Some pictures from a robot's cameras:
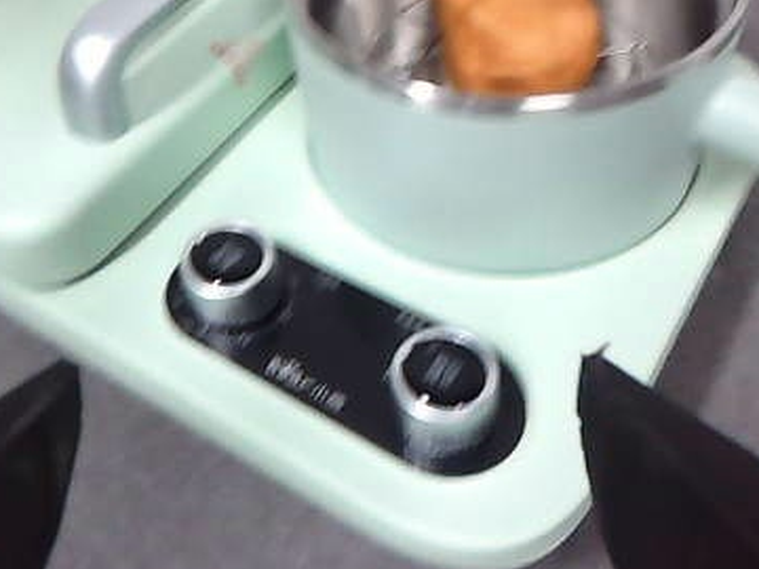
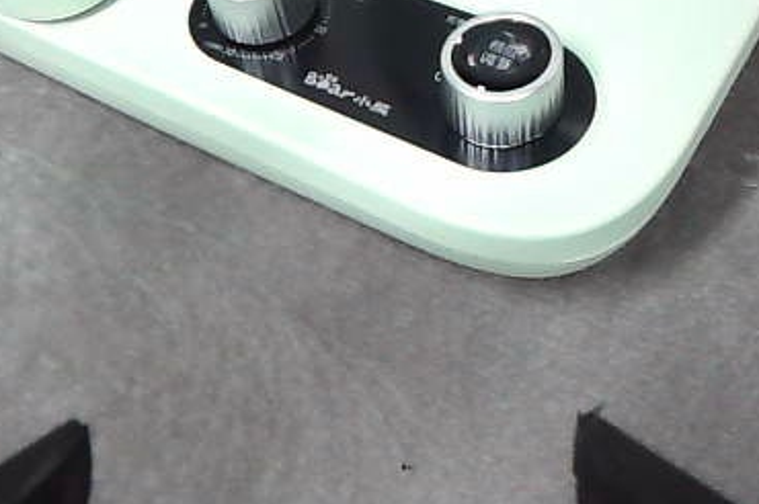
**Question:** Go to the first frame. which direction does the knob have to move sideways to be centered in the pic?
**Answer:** Right.

